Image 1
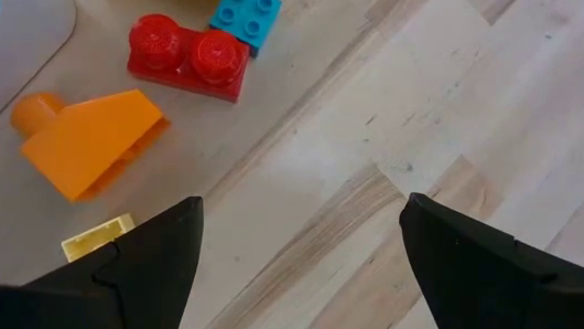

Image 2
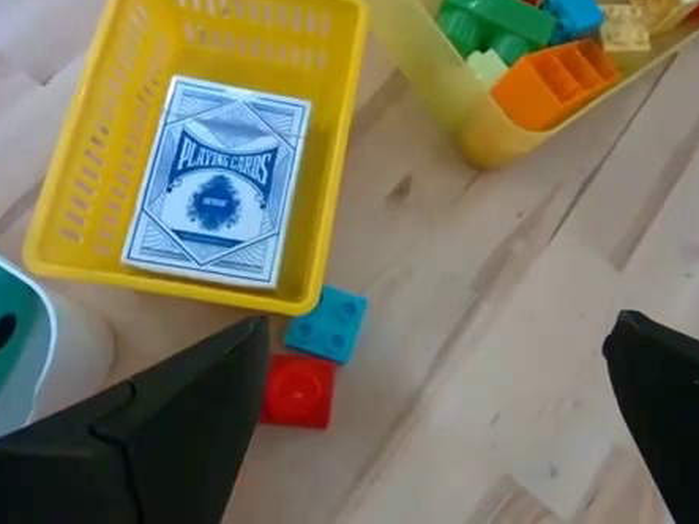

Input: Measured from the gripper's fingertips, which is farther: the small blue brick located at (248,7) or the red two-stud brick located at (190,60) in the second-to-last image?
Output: small blue brick
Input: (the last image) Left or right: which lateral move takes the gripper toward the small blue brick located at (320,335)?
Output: left
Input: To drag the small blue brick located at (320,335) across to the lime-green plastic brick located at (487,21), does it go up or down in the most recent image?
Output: up
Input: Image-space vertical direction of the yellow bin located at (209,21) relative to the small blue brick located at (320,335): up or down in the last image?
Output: up
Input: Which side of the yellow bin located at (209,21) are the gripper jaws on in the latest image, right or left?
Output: right
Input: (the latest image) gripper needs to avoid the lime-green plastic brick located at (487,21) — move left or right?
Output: left
